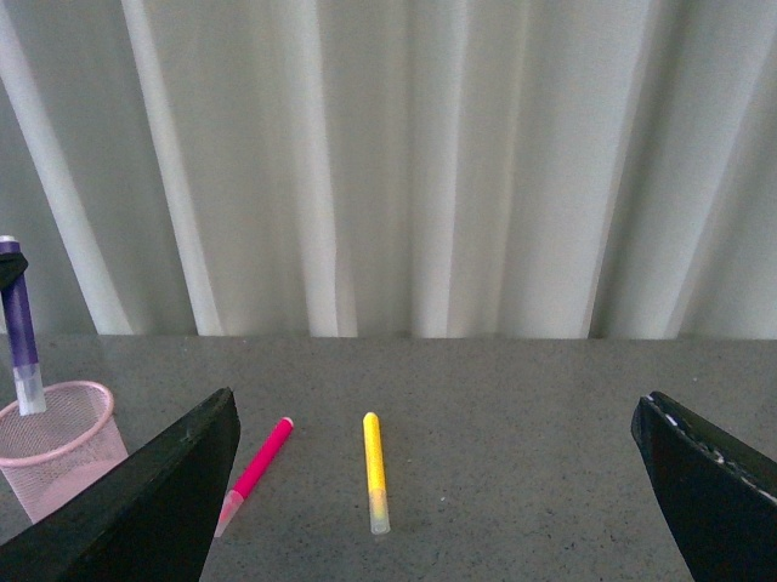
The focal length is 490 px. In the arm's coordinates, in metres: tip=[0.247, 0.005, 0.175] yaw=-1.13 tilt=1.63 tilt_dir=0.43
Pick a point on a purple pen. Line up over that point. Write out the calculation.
Purple pen: at (28, 381)
Where the gripper would land: below the image
Error right in the image ≈ -0.228 m
Error up in the image ≈ 0.155 m
Image right, in the arm's axes = (cos(yaw), sin(yaw)) = (cos(-1.13), sin(-1.13)) = (0.427, -0.904)
Image up, in the arm's axes = (-sin(yaw), cos(yaw)) = (0.904, 0.427)
Move = error right * image right + error up * image up = -0.228 * (0.427, -0.904) + 0.155 * (0.904, 0.427) = (0.043, 0.272) m
Goal = tip + move = (0.247, 0.005) + (0.043, 0.272) = (0.290, 0.277) m
Distance to move = sqrt(0.043^2 + 0.272^2) = 0.275 m
Lined up before moving (within 0.02 m)? 0.275 >= 0.02, so no
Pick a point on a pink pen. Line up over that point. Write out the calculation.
Pink pen: at (238, 494)
Where the gripper would land: below the image
Error right in the image ≈ -0.146 m
Error up in the image ≈ 0.217 m
Image right, in the arm's axes = (cos(yaw), sin(yaw)) = (cos(-1.13), sin(-1.13)) = (0.427, -0.904)
Image up, in the arm's axes = (-sin(yaw), cos(yaw)) = (0.904, 0.427)
Move = error right * image right + error up * image up = -0.146 * (0.427, -0.904) + 0.217 * (0.904, 0.427) = (0.134, 0.225) m
Goal = tip + move = (0.247, 0.005) + (0.134, 0.225) = (0.381, 0.230) m
Distance to move = sqrt(0.134^2 + 0.225^2) = 0.262 m
Lined up before moving (within 0.02 m)? 0.262 >= 0.02, so no
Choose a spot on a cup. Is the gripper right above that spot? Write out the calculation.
Cup: at (85, 449)
Where the gripper would land: below the image
Error right in the image ≈ -0.246 m
Error up in the image ≈ 0.197 m
Image right, in the arm's axes = (cos(yaw), sin(yaw)) = (cos(-1.13), sin(-1.13)) = (0.427, -0.904)
Image up, in the arm's axes = (-sin(yaw), cos(yaw)) = (0.904, 0.427)
Move = error right * image right + error up * image up = -0.246 * (0.427, -0.904) + 0.197 * (0.904, 0.427) = (0.073, 0.307) m
Goal = tip + move = (0.247, 0.005) + (0.073, 0.307) = (0.320, 0.312) m
Distance to move = sqrt(0.073^2 + 0.307^2) = 0.316 m
Lined up (within 0.02 m)? 0.316 >= 0.02, so no
